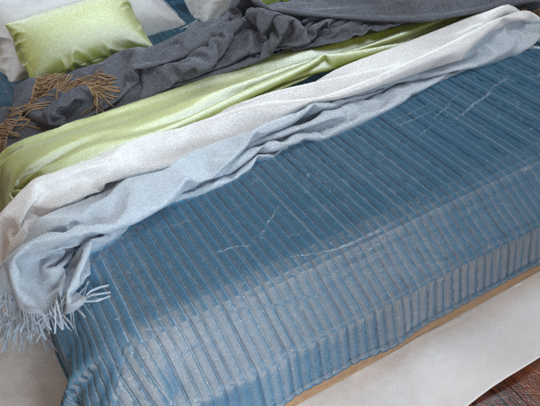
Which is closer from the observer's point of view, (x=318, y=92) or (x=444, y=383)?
(x=444, y=383)

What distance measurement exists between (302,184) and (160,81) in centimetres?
73

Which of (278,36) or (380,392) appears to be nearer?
(380,392)

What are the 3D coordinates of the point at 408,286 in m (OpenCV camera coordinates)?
(0.34, 0.20, 1.96)

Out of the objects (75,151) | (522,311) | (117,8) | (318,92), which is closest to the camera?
(522,311)

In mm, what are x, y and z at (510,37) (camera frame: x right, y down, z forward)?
(837, -569, 2634)

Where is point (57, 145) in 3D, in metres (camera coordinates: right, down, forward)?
(-0.62, -0.17, 2.34)

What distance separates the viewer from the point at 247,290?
1.90 meters

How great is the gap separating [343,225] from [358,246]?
3.2 inches

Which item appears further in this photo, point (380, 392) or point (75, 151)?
point (75, 151)

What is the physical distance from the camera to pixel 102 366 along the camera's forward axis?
5.98 ft

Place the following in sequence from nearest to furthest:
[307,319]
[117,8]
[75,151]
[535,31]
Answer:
1. [307,319]
2. [75,151]
3. [535,31]
4. [117,8]

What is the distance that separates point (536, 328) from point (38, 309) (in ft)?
4.10

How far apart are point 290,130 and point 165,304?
0.69 m

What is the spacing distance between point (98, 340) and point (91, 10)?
152 cm

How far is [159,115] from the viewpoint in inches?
96.3

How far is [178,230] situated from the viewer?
6.91 feet

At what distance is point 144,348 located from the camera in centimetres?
181

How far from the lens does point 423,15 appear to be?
8.91ft

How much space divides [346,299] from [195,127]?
762 mm

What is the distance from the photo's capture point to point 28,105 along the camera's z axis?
2680 mm

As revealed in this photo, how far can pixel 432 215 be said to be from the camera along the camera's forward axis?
6.73 ft

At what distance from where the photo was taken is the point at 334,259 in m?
1.96
